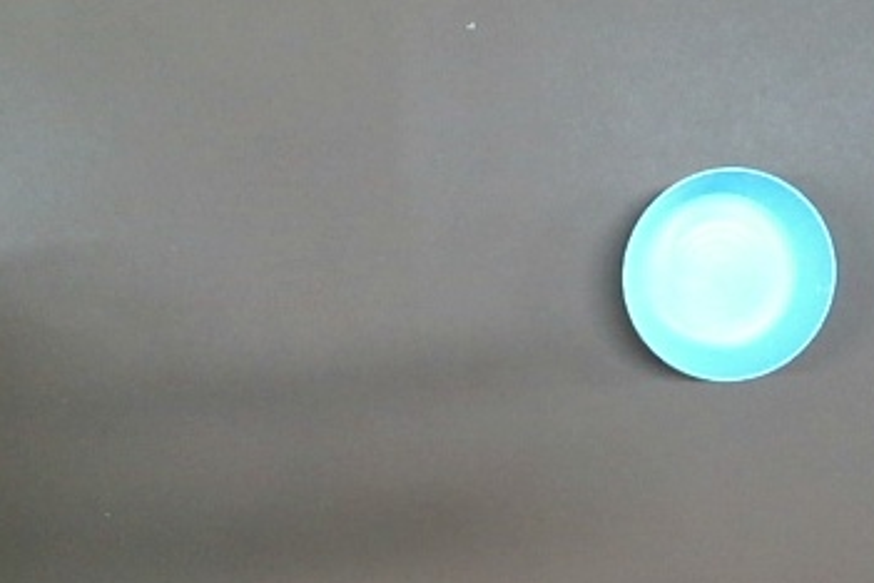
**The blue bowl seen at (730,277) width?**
4.9 inches.

